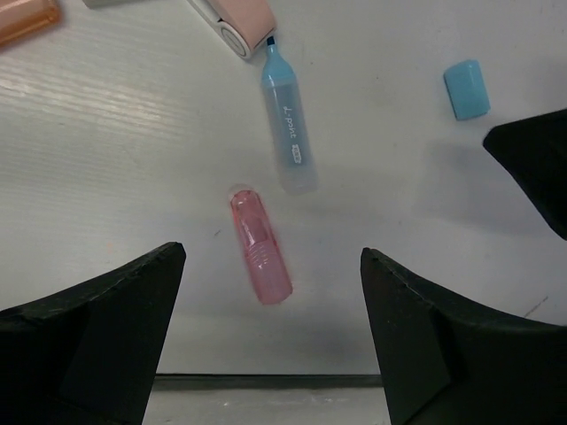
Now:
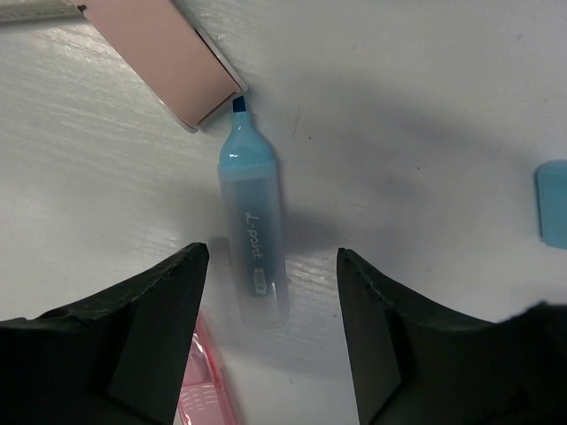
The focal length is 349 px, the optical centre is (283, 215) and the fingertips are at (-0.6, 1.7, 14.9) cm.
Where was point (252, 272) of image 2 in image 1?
[291, 147]
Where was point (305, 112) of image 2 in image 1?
[306, 46]
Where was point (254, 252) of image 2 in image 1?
[291, 133]
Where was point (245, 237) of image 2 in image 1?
[285, 124]
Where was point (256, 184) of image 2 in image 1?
[286, 88]
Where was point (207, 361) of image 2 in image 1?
[265, 224]
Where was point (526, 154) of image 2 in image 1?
[437, 65]
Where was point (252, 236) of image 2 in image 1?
[289, 122]
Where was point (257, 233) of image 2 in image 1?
[292, 120]
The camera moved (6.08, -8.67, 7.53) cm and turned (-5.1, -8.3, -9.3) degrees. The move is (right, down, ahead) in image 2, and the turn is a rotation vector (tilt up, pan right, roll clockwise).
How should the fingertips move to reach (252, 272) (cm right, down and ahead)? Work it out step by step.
Same point in image 1: (291, 147)
Lens distortion: small
Without the rotation = (291, 147) rotated by (5.1, 8.3, 9.3) degrees = (357, 119)
Shift in y = 119 - 272 = -153 px
Pixels from centre = 119 - 215 = -96 px
Depth = (focal length * move down - pixels from centre * move ahead) / shift = (349 * (-8.67) - (-96) * 7.53) / (-153) = (-3025.83 - (-722.88)) / (-153) = -2302.95 / (-153) = 15.1 cm
Right of the camera = (x - centre x) * depth / focal length = (252 - 283) * 15.1 / 349 = -1.3 cm
Down from the camera = (y - centre y) * depth / focal length = (272 - 215) * 15.1 / 349 = 2.5 cm
From the fingertips = (right, down, depth) - fingertips = (-1.3, 2.5, 15.1) - (-0.6, 1.7, 14.9) = (-0.7, 0.8, 0.2) cm
Is that point where the fingertips would close? yes
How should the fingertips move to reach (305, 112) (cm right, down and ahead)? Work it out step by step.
Same point in image 1: (306, 46)
Lens distortion: small
Without the rotation = (306, 46) rotated by (5.1, 8.3, 9.3) degrees = (392, 11)
Shift in y = 11 - 112 = -101 px
Pixels from centre = 11 - 215 = -204 px
Depth = (focal length * move down - pixels from centre * move ahead) / shift = (349 * (-8.67) - (-204) * 7.53) / (-101) = (-3025.83 - (-1536.12)) / (-101) = -1489.71 / (-101) = 14.7 cm
Right of the camera = (x - centre x) * depth / focal length = (305 - 283) * 14.7 / 349 = 0.9 cm
Down from the camera = (y - centre y) * depth / focal length = (112 - 215) * 14.7 / 349 = -4.3 cm
From the fingertips = (right, down, depth) - fingertips = (0.9, -4.3, 14.7) - (-0.6, 1.7, 14.9) = (1.5, -6.0, -0.2) cm
Is that point where the fingertips would close? no
